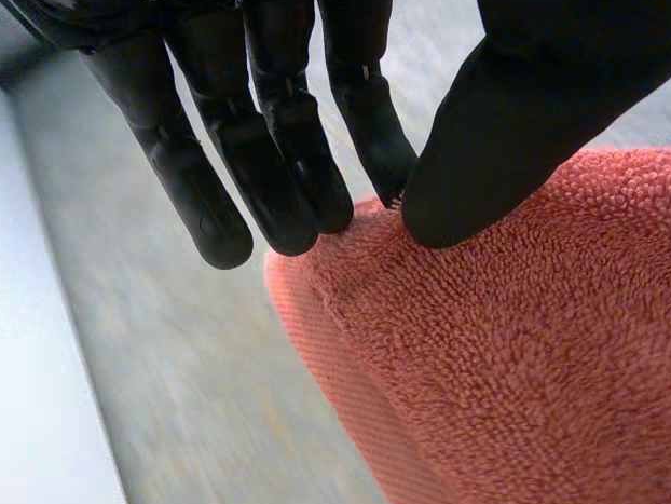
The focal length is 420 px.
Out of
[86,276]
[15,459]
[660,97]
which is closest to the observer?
[15,459]

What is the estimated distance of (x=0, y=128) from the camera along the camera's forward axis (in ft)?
3.299

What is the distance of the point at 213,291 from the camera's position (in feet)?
2.274

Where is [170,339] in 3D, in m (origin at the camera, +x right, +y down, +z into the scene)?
(-0.262, 0.139, 0.673)

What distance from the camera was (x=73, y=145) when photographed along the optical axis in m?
1.011

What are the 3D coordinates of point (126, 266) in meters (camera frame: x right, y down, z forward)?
(-0.382, 0.026, 0.775)

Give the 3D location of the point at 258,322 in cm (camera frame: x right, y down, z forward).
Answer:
(-11.7, 10.7, 64.4)

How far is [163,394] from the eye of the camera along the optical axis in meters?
0.631

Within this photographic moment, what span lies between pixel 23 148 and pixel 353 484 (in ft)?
3.530

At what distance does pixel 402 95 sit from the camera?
2.559 feet

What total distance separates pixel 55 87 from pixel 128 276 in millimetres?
752

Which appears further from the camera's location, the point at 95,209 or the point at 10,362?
the point at 95,209

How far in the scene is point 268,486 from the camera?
20.86 inches

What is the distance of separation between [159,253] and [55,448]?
33.8 cm

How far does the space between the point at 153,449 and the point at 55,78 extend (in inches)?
43.52

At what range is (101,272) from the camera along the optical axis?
0.785 m

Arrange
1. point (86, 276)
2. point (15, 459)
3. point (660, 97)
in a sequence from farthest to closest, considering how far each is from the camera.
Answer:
point (86, 276)
point (660, 97)
point (15, 459)

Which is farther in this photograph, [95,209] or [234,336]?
[95,209]

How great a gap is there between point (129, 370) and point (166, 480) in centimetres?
18.4

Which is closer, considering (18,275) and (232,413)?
(232,413)

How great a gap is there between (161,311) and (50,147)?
636 millimetres

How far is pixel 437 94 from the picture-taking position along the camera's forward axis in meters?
0.752

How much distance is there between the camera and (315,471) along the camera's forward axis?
52.3 centimetres
